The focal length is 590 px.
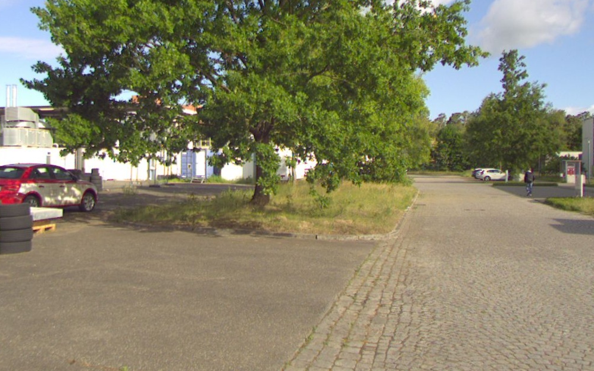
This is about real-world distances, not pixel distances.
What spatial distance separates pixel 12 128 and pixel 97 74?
45413 mm

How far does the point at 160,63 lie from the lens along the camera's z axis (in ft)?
37.0

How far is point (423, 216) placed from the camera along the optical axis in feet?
64.4

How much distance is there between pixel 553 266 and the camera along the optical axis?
9.76 m

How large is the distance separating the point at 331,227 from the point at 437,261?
374 cm

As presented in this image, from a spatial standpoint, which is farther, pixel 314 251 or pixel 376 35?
pixel 376 35

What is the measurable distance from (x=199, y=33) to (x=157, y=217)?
4604mm

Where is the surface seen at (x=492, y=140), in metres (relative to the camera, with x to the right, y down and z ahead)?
(19.83, -4.59, 64.16)

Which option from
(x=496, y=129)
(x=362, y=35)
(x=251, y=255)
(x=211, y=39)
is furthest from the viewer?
(x=496, y=129)

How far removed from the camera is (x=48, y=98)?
13344mm

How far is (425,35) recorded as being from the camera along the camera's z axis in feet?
45.6

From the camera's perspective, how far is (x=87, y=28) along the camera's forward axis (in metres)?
11.2

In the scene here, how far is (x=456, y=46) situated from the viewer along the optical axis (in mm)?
14003

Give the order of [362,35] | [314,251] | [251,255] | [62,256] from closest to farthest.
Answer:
[62,256], [251,255], [314,251], [362,35]

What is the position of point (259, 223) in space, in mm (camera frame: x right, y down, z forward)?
(-903, 859, 13769)

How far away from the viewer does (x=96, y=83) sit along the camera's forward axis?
12.9 m

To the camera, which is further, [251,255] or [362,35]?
[362,35]

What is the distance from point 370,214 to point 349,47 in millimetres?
5818

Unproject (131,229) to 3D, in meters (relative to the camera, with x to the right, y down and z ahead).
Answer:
(-3.82, 0.98, 13.31)

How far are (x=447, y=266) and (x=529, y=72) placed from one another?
2450 inches

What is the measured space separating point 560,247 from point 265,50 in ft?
21.9

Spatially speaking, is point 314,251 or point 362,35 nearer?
point 314,251

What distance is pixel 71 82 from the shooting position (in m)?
13.5
